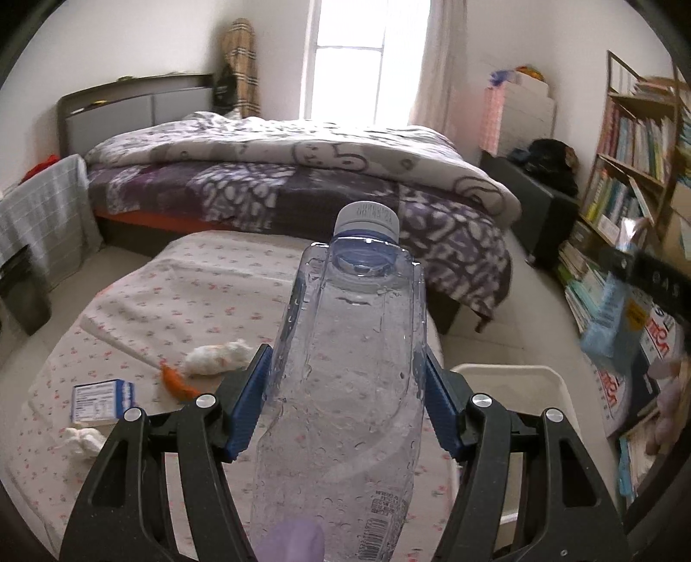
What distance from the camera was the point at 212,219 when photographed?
2.044ft

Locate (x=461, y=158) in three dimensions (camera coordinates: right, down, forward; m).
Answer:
(0.543, -0.589, 1.073)

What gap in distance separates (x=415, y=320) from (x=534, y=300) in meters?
1.07

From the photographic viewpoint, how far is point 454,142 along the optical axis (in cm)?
201.7

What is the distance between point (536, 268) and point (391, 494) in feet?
4.55

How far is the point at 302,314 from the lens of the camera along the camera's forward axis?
4.17 inches

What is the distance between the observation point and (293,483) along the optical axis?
0.235ft

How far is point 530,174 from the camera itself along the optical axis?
3.583 ft

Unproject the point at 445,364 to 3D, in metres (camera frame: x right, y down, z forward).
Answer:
(0.261, 0.210, 0.638)

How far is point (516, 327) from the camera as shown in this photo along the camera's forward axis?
0.76m

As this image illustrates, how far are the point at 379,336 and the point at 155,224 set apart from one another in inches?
35.29

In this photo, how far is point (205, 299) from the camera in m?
0.38

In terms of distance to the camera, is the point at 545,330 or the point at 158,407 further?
the point at 545,330

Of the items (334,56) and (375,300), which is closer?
(375,300)

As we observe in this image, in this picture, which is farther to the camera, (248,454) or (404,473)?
(248,454)

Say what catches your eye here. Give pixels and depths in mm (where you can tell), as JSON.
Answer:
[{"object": "clear empty plastic bottle", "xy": [350, 389]}, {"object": "crumpled white tissue", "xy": [218, 356], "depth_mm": 274}, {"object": "orange scrap", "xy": [177, 383], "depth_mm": 245}, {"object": "small blue-and-white box", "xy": [102, 400]}, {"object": "floral cloth", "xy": [182, 303], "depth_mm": 363}, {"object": "purple patterned quilt", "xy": [302, 182], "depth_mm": 578}]

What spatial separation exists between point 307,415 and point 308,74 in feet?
9.31

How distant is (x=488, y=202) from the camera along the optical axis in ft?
1.86
